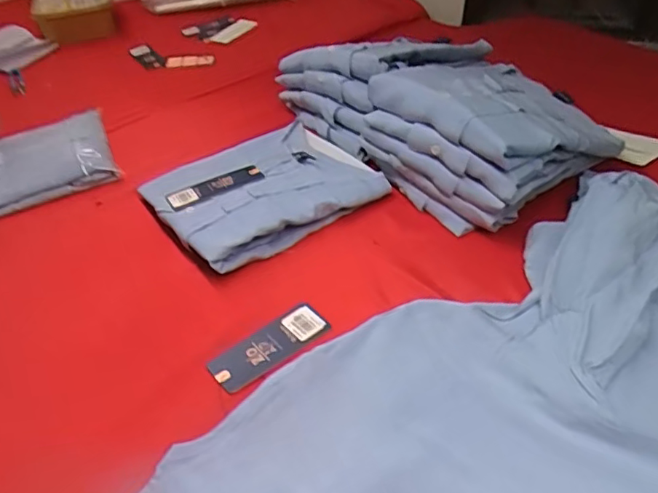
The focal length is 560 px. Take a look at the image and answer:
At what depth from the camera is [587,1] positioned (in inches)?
55.76

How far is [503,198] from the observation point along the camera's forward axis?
582 millimetres

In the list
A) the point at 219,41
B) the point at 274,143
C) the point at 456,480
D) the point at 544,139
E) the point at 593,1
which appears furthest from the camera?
the point at 593,1

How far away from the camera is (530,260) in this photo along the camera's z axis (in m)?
0.58

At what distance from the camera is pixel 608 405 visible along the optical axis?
456mm

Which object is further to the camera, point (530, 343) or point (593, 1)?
point (593, 1)

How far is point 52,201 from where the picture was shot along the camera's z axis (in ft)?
2.38

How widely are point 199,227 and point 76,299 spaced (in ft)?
0.51

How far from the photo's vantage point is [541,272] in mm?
560

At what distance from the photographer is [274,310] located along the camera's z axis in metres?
0.58

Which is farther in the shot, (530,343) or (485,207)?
(485,207)

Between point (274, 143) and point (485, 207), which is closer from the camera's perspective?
point (485, 207)

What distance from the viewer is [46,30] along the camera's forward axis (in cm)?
116.1

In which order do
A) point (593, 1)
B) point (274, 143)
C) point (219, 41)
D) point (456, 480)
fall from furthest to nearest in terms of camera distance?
1. point (593, 1)
2. point (219, 41)
3. point (274, 143)
4. point (456, 480)

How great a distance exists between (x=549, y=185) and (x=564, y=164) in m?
0.03

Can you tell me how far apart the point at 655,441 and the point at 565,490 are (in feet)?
0.28

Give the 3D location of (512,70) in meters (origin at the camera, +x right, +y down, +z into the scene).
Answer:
(0.262, -0.252, 0.799)

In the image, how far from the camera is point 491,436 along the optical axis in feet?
1.46

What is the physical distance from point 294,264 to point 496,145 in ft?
0.81

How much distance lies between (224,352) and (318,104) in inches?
16.60

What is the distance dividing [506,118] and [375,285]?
22.7 cm

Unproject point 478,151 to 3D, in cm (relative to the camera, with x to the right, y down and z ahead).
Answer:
(15.2, -9.7, 57.0)

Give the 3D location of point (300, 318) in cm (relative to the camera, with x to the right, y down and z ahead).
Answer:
(-2.8, 7.1, 55.4)
